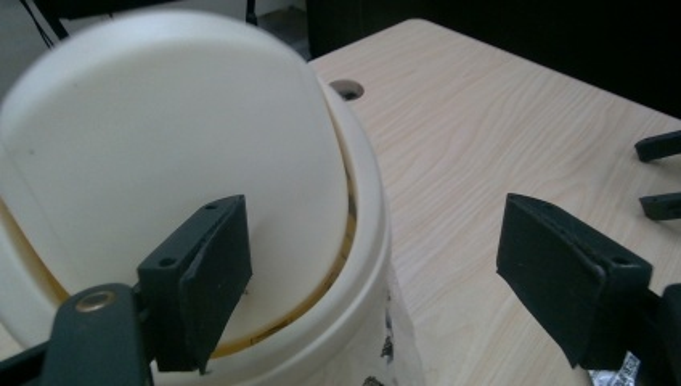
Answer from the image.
From the surface at <585, 182>, how far is the surface at <294, 32>, in centimetres? Tell me briefly.
The distance is about 165.5 centimeters.
What's the z-distance of the surface at <585, 182> from the camera, in centimetres? Tell me briefly.
It's roughly 33.8 centimeters from the lens.
What is the depth value of the surface at <436, 200>, in centimetres? Tell me briefly.
It's roughly 32.2 centimeters from the lens.
How far do you reckon the surface at <436, 200> is from the surface at <543, 335>, in centimetres? Tell me briefly.
That's roughly 13.4 centimeters.
distance camera the surface at <294, 32>
I need it in centimetres. Tell me briefly.
It's roughly 171.9 centimeters from the lens.
